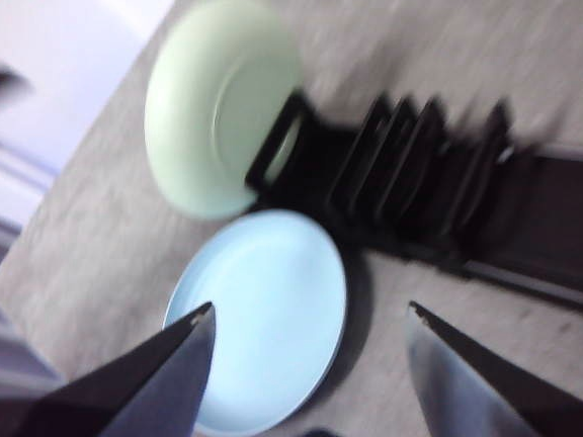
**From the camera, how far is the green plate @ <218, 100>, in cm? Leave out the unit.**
35.0

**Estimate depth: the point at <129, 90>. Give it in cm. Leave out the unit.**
80.8

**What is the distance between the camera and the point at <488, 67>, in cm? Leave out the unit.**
41.4

